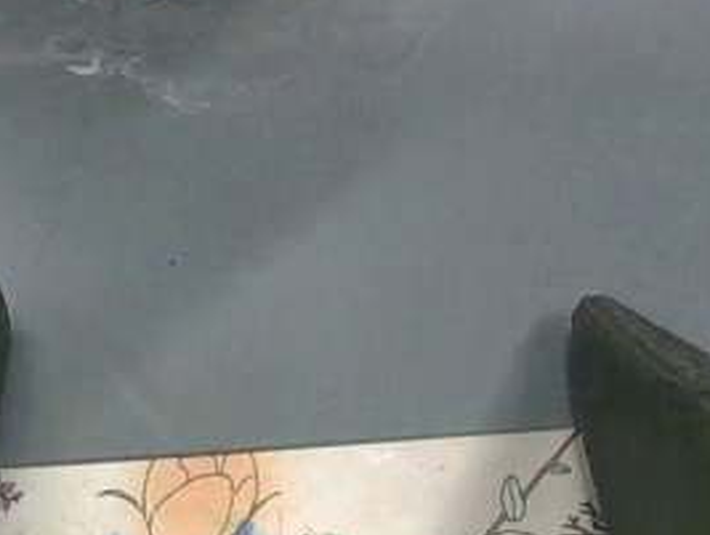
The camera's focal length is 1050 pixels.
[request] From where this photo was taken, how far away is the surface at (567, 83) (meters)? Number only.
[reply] 0.173
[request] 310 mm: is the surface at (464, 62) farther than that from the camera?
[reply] nope
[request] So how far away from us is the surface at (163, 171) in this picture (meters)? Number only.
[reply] 0.162
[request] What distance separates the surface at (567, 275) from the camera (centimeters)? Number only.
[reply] 16.1
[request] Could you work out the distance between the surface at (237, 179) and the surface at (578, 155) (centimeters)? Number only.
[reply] 5.4
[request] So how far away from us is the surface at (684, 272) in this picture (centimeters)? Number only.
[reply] 16.2
